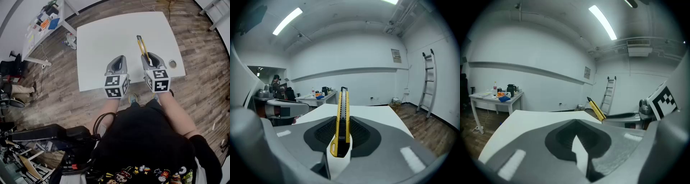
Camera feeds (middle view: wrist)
Prompt: If you measured from the camera, would the surface at <315, 119> or the surface at <366, 54> be closer? Answer in a sentence.
Response: Pretty sure it's the surface at <315, 119>.

Prompt: I want to know how far the surface at <307, 69> is from the camera. Measure in m. Answer in a sentence.
Response: It's about 2.05 m away.

Prompt: what depth is the surface at <316, 104> at
Measure in m. Tell me briefly.
Response: About 2.27 m from the camera.

Prompt: How far back from the lens is the surface at <329, 75> in m? Tell me briefly.
Response: Approximately 2.02 m.

Prompt: Quick one: depth of the surface at <372, 114> in m? Answer in a sentence.
Response: I'd estimate 0.41 m.

Prompt: What's the z-distance of the surface at <334, 47> from the camera in m? Answer in a sentence.
Response: The depth is 1.68 m.

Prompt: Any idea how far the surface at <315, 119> is from the surface at <372, 114> in m? Tell me briefly.
Response: 0.50 m

